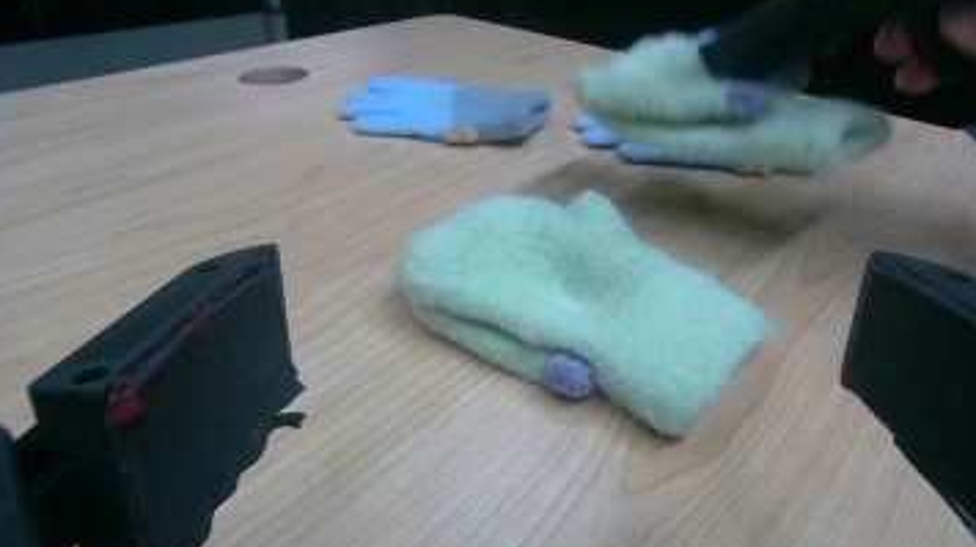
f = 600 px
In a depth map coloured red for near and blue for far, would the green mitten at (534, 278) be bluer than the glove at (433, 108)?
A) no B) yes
A

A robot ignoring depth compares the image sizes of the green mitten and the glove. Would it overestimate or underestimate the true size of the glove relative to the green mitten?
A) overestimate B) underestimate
B

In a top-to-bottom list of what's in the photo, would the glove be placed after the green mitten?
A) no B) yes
A

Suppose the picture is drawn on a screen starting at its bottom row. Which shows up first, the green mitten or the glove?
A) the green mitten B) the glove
A

